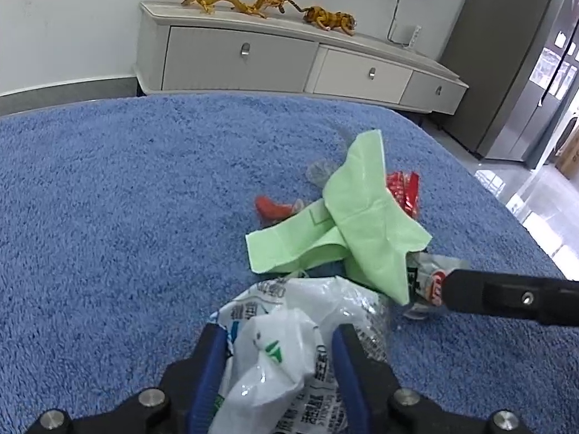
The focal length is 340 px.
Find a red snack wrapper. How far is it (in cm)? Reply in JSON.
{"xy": [405, 194], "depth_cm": 20.0}
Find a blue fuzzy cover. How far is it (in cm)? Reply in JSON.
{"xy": [7, 259], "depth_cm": 13.1}
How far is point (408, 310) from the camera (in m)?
0.173
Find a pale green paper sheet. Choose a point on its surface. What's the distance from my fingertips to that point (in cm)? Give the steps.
Where the fingertips would meet: pixel (279, 333), depth: about 13.1 cm
Pale green paper sheet: pixel (357, 213), depth: about 15.1 cm
Forward = object depth - fingertip depth = 15.1 - 13.1 = 2.0 cm
Right of the fingertips: about 3.5 cm
Down from the fingertips: about -4.8 cm
Distance = sqrt(forward^2 + right^2 + down^2) = sqrt(2.0^2 + 3.5^2 + (-4.8)^2) = 6.3 cm
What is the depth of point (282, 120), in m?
0.296
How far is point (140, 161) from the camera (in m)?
0.207
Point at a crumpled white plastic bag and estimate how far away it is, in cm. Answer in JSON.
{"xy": [279, 380], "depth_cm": 9.9}
